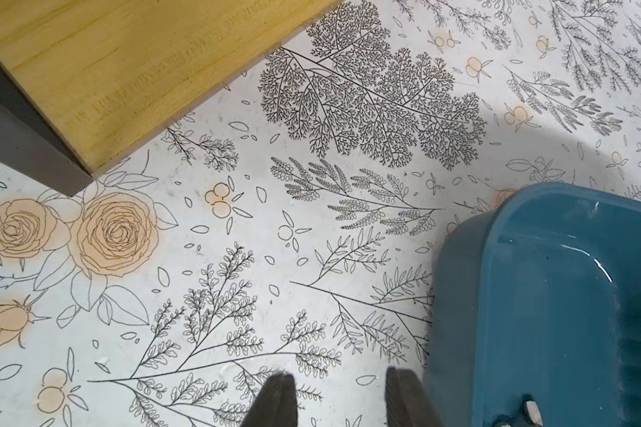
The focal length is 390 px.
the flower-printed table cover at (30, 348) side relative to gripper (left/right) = Left
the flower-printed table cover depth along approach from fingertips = 6.0 cm
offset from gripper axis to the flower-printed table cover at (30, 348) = 13.5 cm to the left, 6.1 cm down
